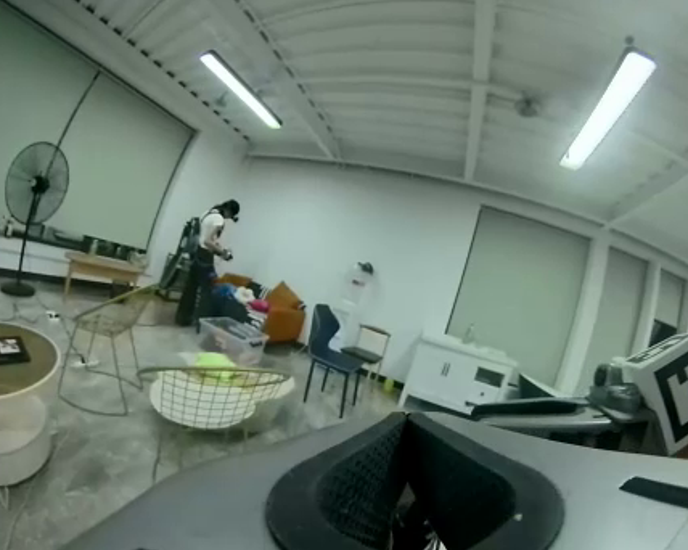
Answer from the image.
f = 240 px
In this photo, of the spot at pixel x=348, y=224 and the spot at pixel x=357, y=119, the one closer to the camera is the spot at pixel x=357, y=119.
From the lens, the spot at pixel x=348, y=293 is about 2.91 m away.
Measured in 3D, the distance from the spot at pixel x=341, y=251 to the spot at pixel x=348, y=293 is 0.67 m.
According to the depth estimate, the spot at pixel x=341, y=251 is 3.30 m from the camera.
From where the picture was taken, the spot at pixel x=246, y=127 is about 3.72 m away.
